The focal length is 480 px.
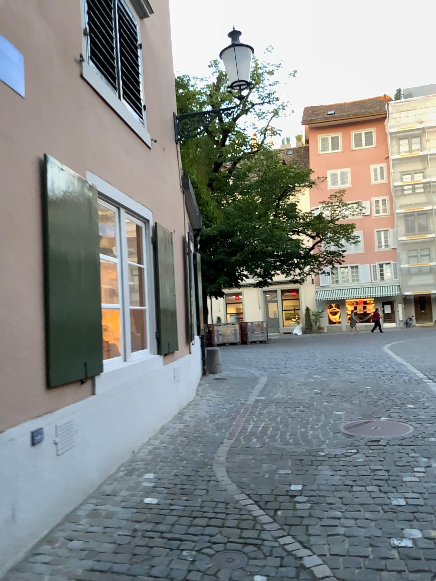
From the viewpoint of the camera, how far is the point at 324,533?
109 inches

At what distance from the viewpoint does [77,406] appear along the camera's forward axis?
3334 millimetres

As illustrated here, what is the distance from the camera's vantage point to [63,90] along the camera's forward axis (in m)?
3.49

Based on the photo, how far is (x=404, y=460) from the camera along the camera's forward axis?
3826 mm

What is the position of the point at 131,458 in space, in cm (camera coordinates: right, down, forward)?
(-73, 149, 415)

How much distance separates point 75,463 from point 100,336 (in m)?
1.02

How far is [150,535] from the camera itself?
2803 millimetres

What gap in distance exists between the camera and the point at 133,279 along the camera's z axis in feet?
16.0

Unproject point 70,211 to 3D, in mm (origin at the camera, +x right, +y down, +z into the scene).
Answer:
(-1015, -506, 3352)

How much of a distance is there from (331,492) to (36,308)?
2.29m

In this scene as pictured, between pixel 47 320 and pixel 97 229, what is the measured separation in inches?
45.7

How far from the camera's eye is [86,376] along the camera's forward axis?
3492 mm

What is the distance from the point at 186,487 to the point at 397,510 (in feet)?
4.68

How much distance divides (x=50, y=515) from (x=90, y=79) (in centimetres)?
330

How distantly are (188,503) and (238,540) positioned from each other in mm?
578

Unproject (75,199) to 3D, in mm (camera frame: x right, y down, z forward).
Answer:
(-1011, -601, 3447)

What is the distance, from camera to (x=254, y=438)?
468 cm

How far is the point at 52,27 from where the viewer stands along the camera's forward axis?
3.38 meters
